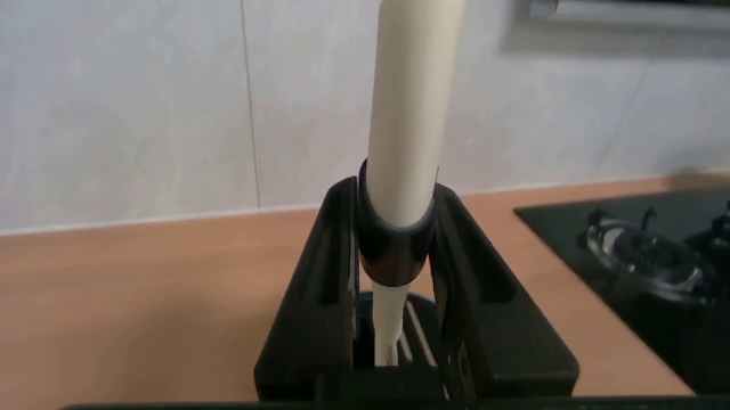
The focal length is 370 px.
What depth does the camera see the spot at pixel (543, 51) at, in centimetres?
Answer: It's roughly 68.2 cm from the lens.
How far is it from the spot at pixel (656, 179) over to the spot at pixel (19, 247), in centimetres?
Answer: 138.4 cm or so.
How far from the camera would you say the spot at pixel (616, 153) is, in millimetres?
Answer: Depth: 922 mm.
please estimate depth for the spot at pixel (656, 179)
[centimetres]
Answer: Close to 100.3 cm.
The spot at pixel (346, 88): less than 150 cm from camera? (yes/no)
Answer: Yes
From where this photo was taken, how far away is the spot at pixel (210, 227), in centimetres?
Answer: Close to 62.3 cm.
